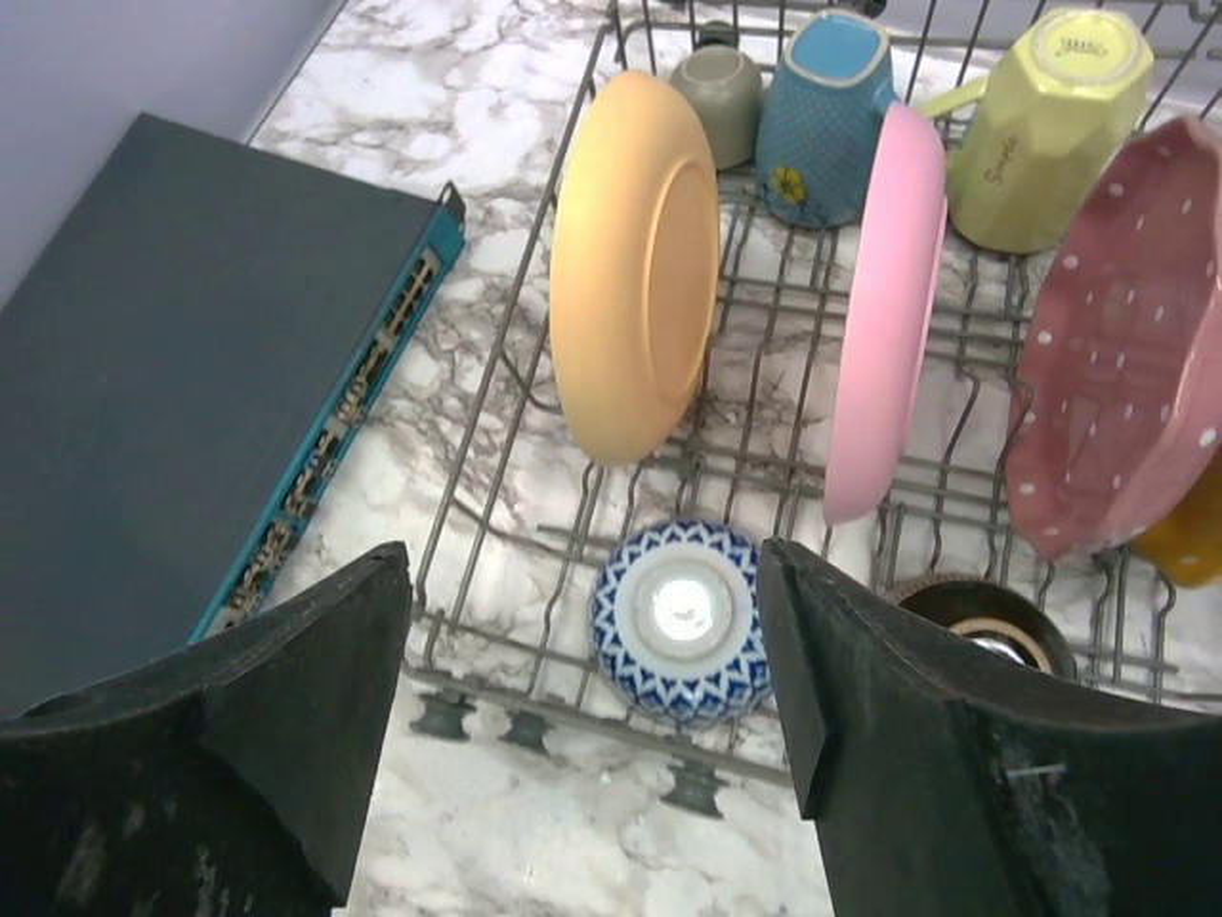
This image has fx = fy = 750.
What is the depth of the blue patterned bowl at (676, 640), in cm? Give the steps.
Real size ≈ 10.5 cm
Opposite edges: (666, 523), (687, 726)
Apparent size = sqrt((687 - 666)^2 + (726 - 523)^2) = 204 px
Depth = focal length * real size / apparent size = 750 * 10.5 / 204 = 38.6 cm
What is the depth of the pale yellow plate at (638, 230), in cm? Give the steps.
Real size ≈ 18.0 cm
Opposite edges: (620, 464), (647, 75)
Apparent size = sqrt((647 - 620)^2 + (464 - 75)^2) = 390 px
Depth = focal length * real size / apparent size = 750 * 18.0 / 390 = 34.6 cm
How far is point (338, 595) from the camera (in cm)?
11.7
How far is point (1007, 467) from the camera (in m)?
0.42
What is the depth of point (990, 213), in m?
0.43
